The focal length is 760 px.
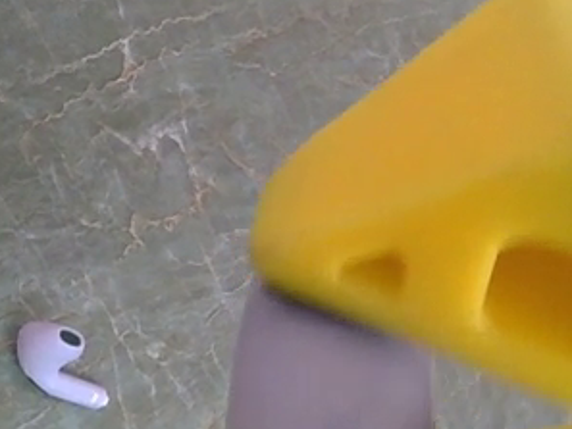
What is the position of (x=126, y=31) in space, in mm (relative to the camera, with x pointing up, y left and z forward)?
(59, 51, 246)

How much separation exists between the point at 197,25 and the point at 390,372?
8.95 inches

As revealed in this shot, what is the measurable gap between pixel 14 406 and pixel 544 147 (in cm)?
17.3

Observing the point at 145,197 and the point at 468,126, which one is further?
the point at 145,197

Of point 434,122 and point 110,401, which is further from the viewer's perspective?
point 110,401

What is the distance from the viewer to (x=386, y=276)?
6.2 cm

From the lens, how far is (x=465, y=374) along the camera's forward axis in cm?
38.8

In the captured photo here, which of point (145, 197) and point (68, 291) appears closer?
point (68, 291)

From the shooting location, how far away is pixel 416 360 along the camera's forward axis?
0.069m

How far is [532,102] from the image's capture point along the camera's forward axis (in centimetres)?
5.2

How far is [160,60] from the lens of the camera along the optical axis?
10.09 inches

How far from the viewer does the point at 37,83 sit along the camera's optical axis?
0.215m

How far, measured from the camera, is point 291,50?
31.9cm

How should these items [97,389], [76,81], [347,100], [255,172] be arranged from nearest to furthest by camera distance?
[97,389] → [76,81] → [255,172] → [347,100]

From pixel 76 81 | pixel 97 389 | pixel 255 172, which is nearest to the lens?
pixel 97 389

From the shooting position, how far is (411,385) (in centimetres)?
6.7

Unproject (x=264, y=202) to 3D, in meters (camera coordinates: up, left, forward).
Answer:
(0.001, 0.002, 0.073)

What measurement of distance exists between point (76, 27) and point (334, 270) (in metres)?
0.190

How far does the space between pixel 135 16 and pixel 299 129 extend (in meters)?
0.088

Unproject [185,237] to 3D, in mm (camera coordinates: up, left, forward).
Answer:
(-8, 32, 249)

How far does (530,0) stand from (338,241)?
26 millimetres

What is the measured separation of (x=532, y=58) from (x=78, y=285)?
0.176 metres

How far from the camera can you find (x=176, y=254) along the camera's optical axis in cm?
24.5
